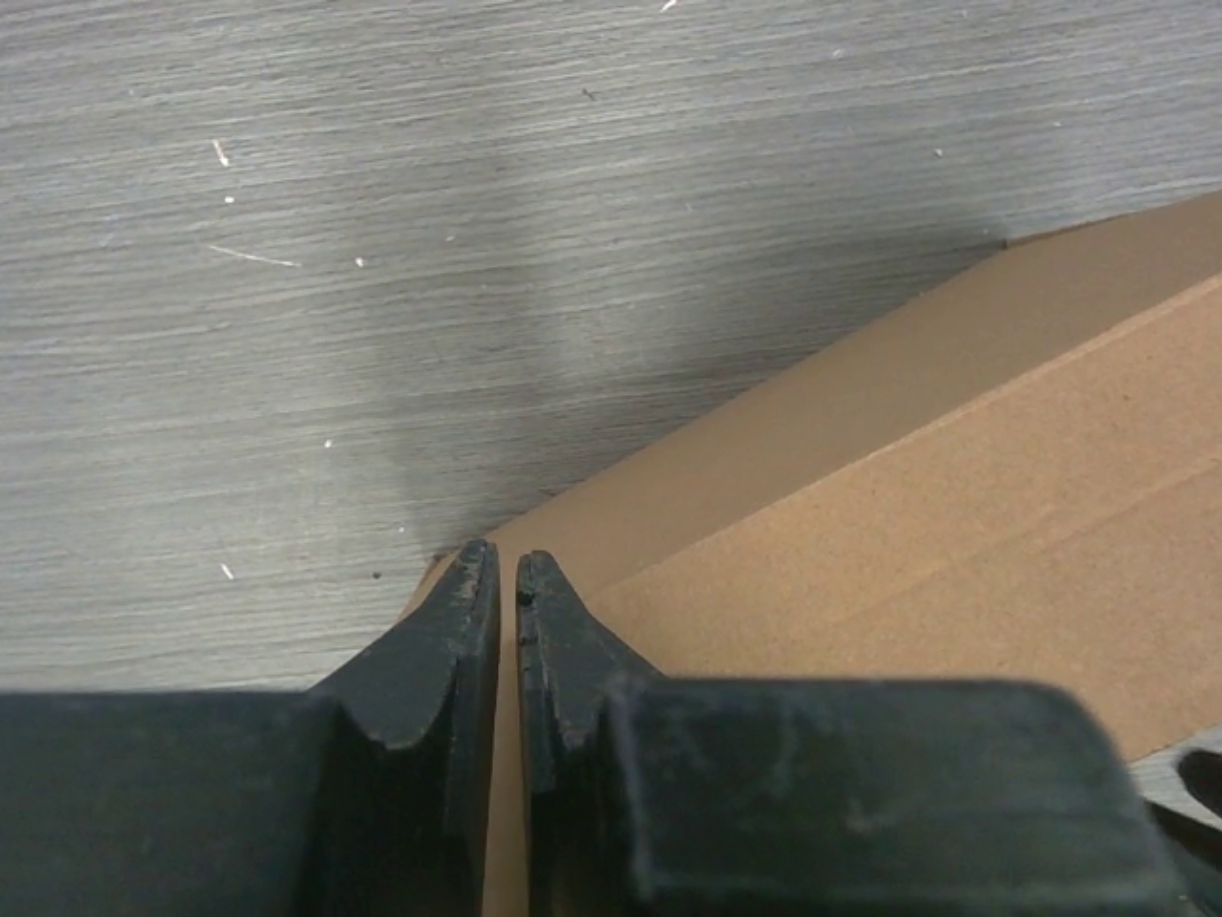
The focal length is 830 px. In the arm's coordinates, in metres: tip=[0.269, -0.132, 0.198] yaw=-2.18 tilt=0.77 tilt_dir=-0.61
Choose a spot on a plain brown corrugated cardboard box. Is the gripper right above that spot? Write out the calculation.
Plain brown corrugated cardboard box: at (1009, 495)
Going straight down, the gripper lands at: (510, 460)
Offset right in the image ≈ 0.087 m
Offset up in the image ≈ 0.013 m (as if seen from straight overhead; perspective puts the point's pixel below the landing spot)
Image right, in the arm's axes = (cos(yaw), sin(yaw)) = (cos(-2.18), sin(-2.18)) = (-0.572, -0.820)
Image up, in the arm's axes = (-sin(yaw), cos(yaw)) = (0.820, -0.572)
Move = offset right × image right + offset up × image up = 0.087 × (-0.572, -0.820) + 0.013 × (0.820, -0.572) = (-0.039, -0.079) m
Goal = tip + move = (0.269, -0.132) + (-0.039, -0.079) = (0.230, -0.211) m
Distance to move = √((-0.039)² + (-0.079)²) = 0.088 m
Lined up (within 0.02 m)? 0.088 ≥ 0.02, so no
